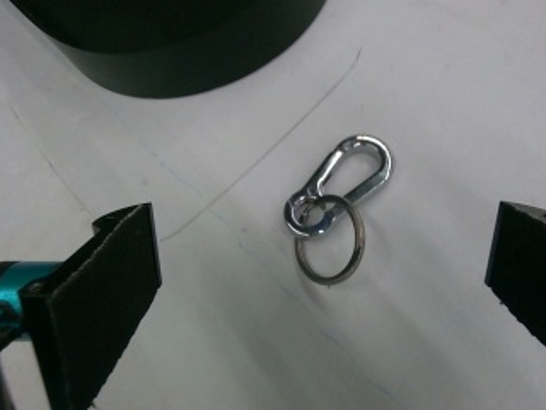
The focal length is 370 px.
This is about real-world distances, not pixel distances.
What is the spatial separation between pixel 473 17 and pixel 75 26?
0.646ft

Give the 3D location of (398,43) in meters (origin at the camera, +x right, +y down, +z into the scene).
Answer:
(0.054, -0.070, 0.158)

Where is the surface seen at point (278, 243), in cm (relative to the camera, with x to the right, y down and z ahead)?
(0.2, 1.4, 13.6)

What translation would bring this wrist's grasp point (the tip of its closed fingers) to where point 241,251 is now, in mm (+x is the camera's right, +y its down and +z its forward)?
(-24, 11, 26)

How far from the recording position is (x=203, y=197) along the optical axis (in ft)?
0.49

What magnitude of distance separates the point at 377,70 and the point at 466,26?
0.141 feet

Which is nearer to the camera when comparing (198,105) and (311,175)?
(311,175)

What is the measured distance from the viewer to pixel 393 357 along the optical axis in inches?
4.56

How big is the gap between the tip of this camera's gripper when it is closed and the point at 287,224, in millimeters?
25

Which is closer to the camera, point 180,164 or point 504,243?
point 504,243

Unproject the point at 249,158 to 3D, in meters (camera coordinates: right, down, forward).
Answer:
(-0.009, -0.019, 0.152)

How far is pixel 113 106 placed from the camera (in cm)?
17.5

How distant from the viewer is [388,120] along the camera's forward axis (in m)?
0.15

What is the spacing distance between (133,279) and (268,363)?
0.06 metres

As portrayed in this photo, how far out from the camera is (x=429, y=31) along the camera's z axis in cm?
15.8

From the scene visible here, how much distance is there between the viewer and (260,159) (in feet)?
0.49

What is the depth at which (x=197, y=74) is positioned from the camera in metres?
0.16

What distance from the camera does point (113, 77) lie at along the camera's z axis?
164 millimetres

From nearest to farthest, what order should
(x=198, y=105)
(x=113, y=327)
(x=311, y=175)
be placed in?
1. (x=113, y=327)
2. (x=311, y=175)
3. (x=198, y=105)

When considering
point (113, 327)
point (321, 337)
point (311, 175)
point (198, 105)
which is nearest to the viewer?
point (113, 327)

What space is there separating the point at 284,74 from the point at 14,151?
0.431ft

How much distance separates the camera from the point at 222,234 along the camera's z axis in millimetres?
142

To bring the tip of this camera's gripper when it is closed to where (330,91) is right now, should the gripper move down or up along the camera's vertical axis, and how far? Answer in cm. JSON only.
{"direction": "up", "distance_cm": 5.4}

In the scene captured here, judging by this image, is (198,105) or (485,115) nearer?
(485,115)

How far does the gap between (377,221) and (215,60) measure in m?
0.09

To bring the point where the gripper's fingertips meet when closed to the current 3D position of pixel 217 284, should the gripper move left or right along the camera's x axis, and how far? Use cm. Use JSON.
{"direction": "left", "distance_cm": 3.2}
